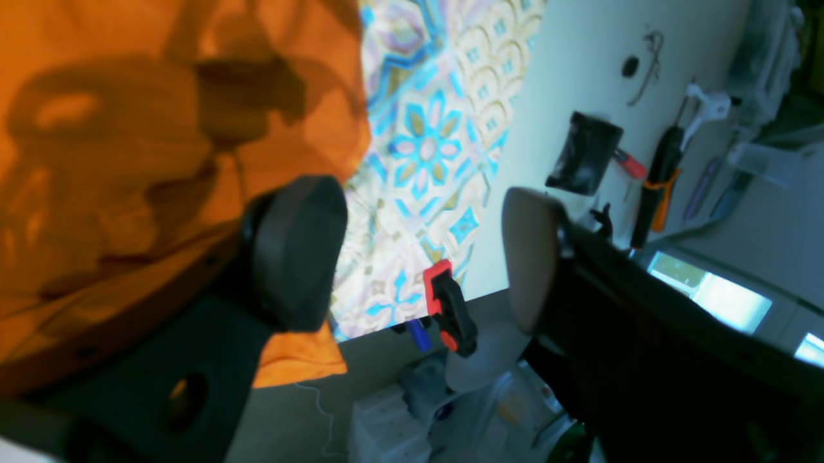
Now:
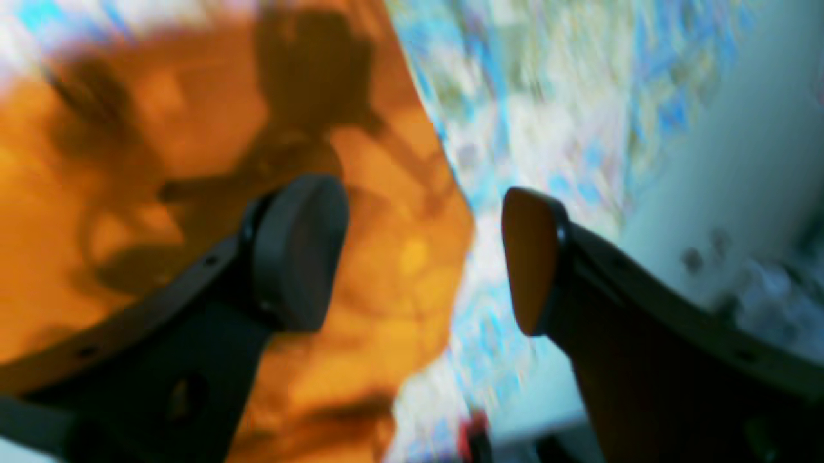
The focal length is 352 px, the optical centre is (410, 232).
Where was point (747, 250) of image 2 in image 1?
[682, 69]
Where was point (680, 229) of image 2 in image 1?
[613, 20]
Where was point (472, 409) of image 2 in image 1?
[435, 259]
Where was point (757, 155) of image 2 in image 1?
out of view
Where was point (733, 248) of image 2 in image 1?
[669, 63]
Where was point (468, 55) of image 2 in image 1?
out of view
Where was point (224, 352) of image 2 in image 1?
on the gripper
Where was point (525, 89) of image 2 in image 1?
out of view
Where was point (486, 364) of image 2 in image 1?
[435, 194]
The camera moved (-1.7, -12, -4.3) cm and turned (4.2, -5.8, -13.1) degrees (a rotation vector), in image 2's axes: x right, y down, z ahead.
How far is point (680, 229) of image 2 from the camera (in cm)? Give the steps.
Match in image 1: (613, 20)
Lens distortion: small
Without the rotation = (613, 20) rotated by (-4.2, 5.8, 13.1) degrees = (697, 96)
Disparity in y = 96 − 229 = -133 px
Pixels from centre = 96 − 232 = -136 px
Depth = (focal length × move down − pixels from centre × move ahead) / disparity = (352 × (-12) − (-136) × (-4.3)) / (-133) = (-4224 − 584.8) / (-133) = -4808.8 / (-133) = 36.2 cm
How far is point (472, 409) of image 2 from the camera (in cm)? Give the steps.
Match in image 1: (435, 259)
Lens distortion: small
Without the rotation = (435, 259) rotated by (-4.2, 5.8, 13.1) degrees = (461, 295)
Disparity in y = 295 − 409 = -114 px
Pixels from centre = 295 − 232 = 63 px
Depth = (focal length × move down − pixels from centre × move ahead) / disparity = (352 × (-12) − 63 × (-4.3)) / (-114) = (-4224 − (-270.9)) / (-114) = -3953.1 / (-114) = 34.7 cm
